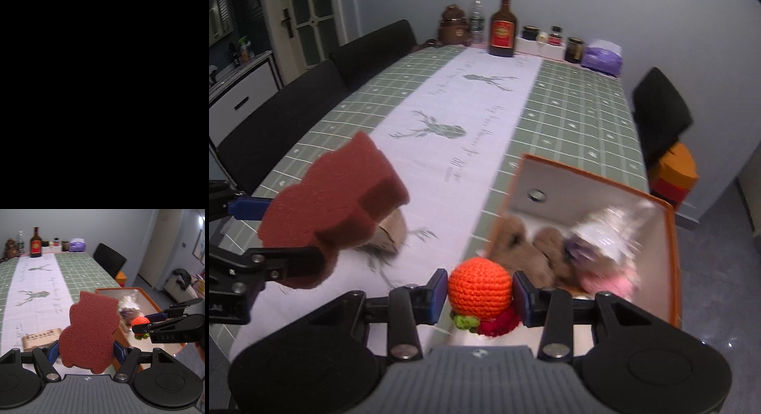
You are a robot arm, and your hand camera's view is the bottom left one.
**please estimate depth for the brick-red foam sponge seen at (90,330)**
Looks like 14.6 cm.

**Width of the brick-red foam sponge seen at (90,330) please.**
6.1 cm, roughly.

